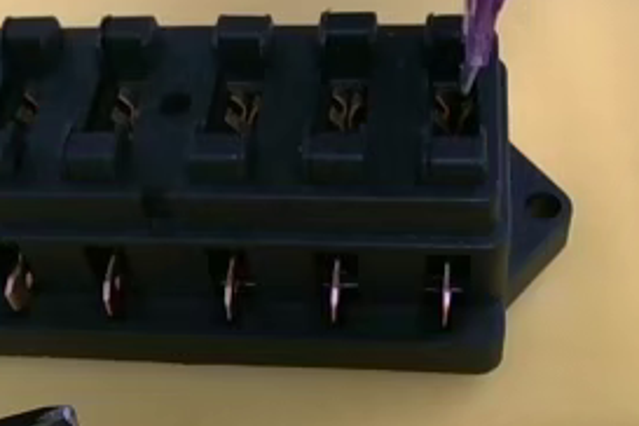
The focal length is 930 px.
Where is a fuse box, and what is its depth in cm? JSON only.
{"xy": [188, 202], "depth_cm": 12.2}
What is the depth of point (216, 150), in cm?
11.9
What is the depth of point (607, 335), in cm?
13.6
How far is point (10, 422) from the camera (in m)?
0.092
